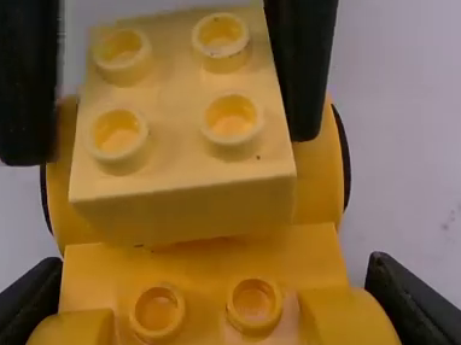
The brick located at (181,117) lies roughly 1.6 in from the fingertips.
